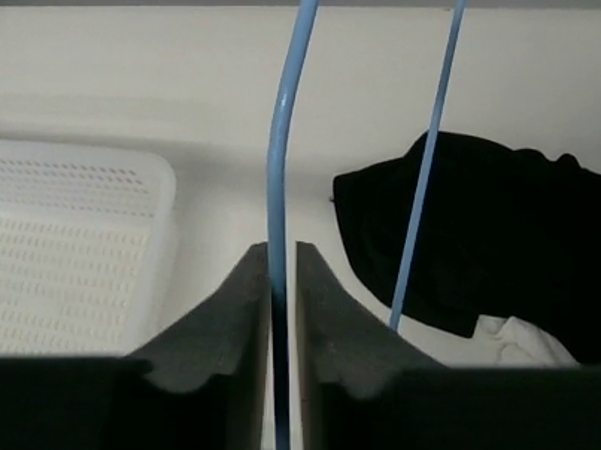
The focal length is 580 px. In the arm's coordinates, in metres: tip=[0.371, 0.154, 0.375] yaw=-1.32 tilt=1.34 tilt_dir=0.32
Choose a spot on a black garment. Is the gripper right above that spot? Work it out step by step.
Black garment: pixel (543, 242)
Going straight down, the gripper lands at: (401, 402)
Error right in the picture ≈ 0.120 m
Error up in the picture ≈ 0.110 m
Picture right, in the arm's axes = (cos(yaw), sin(yaw)) = (cos(-1.32), sin(-1.32)) = (0.248, -0.969)
Picture up, in the arm's axes = (-sin(yaw), cos(yaw)) = (0.969, 0.248)
Move = error right * picture right + error up * picture up = 0.120 * (0.248, -0.969) + 0.110 * (0.969, 0.248) = (0.136, -0.089) m
New position = tip + move = (0.371, 0.154) + (0.136, -0.089) = (0.507, 0.065) m
Distance to move = sqrt(0.136^2 + (-0.089)^2) = 0.163 m
Lined up (within 0.02 m)? 0.163 >= 0.02, so no
